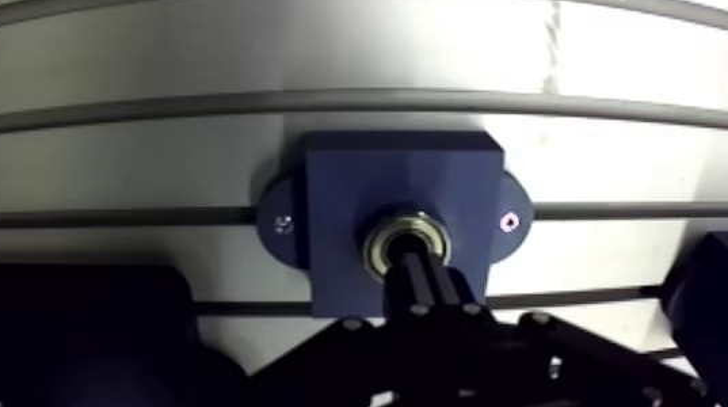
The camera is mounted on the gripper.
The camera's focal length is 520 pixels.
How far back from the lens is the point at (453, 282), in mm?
157 millimeters

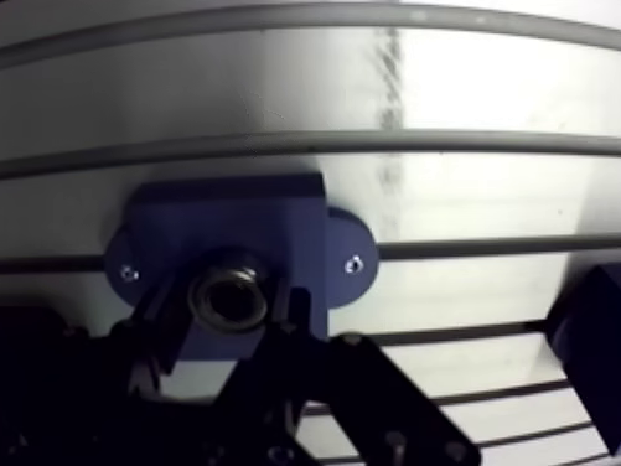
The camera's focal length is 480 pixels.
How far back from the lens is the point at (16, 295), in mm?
212 millimeters

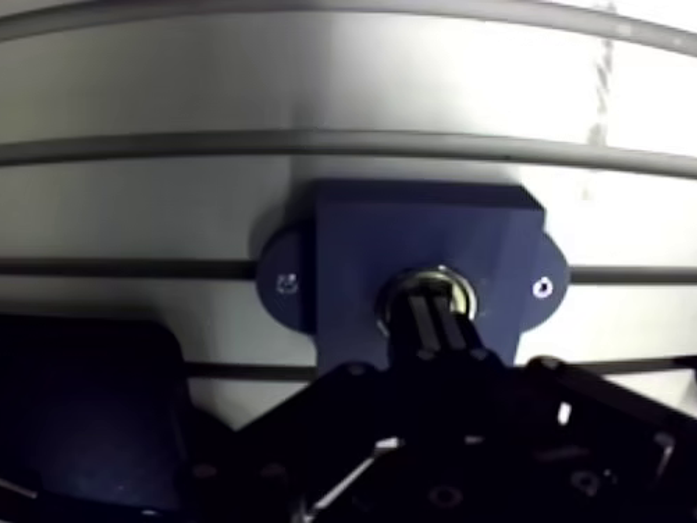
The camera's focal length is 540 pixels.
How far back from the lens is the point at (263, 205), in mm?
189 millimeters

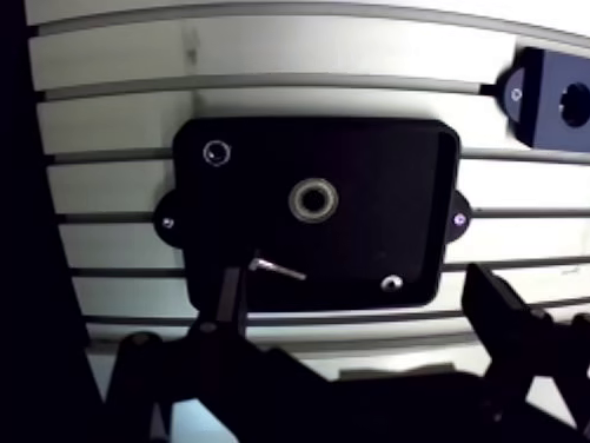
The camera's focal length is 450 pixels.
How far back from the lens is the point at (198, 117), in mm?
302 millimeters

